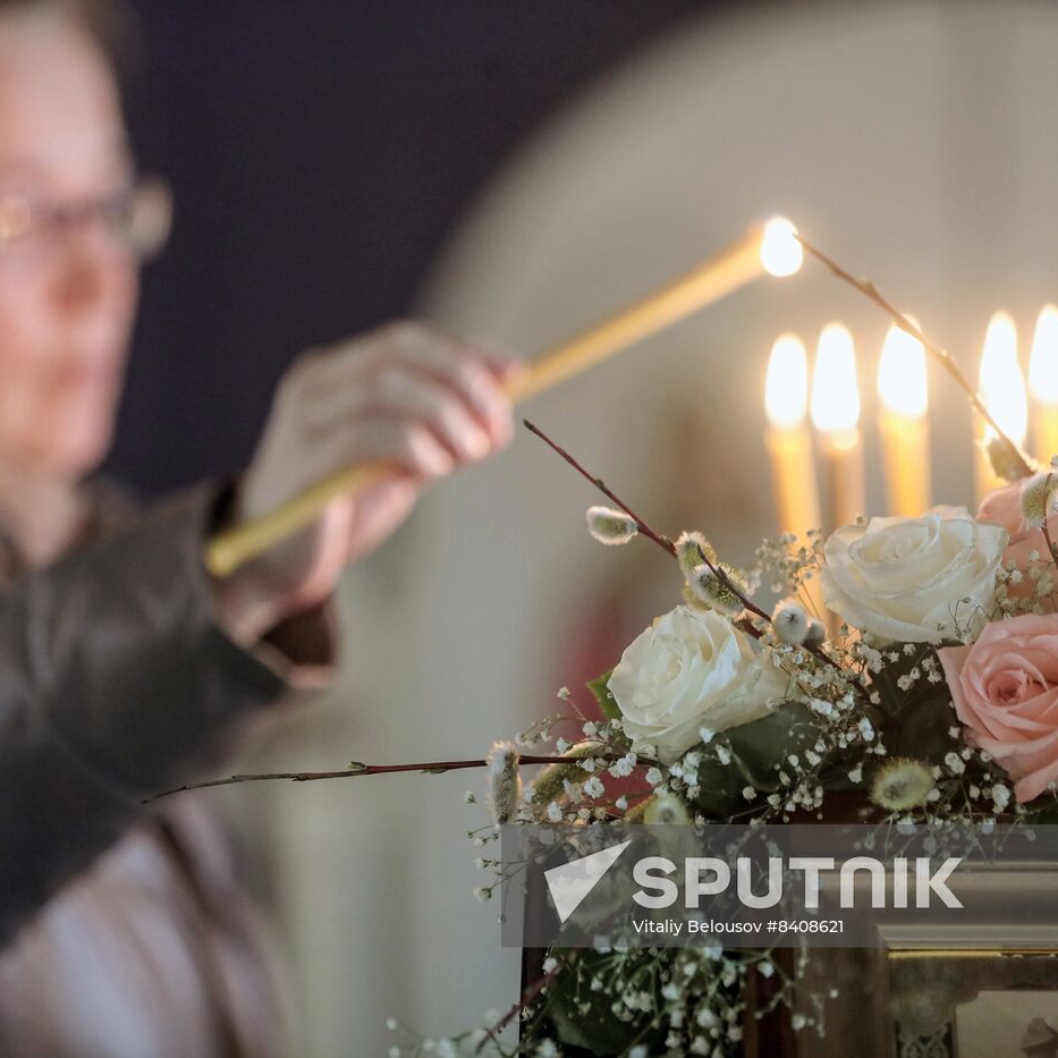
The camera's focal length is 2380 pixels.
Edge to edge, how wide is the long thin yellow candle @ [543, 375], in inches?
Best guess: 0.4 in.
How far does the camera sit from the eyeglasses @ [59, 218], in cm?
Depth: 135.1 cm.
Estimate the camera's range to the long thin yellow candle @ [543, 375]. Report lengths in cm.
86.8 cm or so.
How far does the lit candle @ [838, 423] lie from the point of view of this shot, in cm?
Close to 83.2 cm.
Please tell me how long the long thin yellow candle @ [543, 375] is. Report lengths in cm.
I'd guess 23.5 cm.
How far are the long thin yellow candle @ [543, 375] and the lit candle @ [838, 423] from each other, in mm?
110 mm
